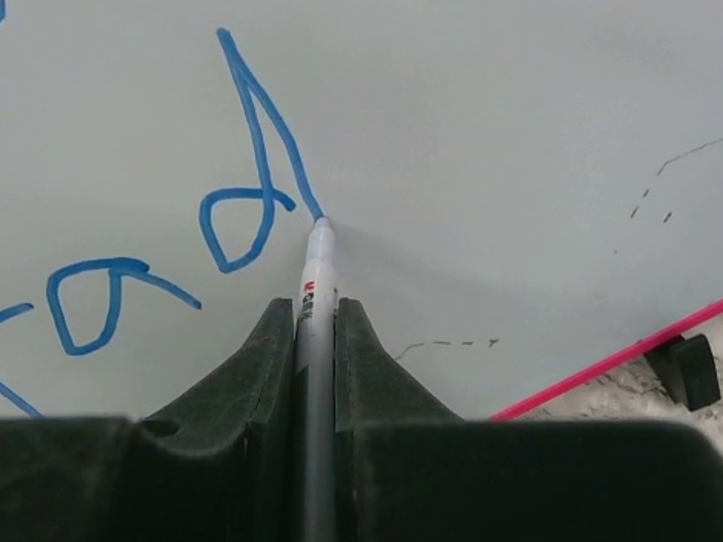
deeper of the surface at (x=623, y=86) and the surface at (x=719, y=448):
surface at (x=719, y=448)
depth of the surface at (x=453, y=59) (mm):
171
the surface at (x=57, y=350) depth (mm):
196
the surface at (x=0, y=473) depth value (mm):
32
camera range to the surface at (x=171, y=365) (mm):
206
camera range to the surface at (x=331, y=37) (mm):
162
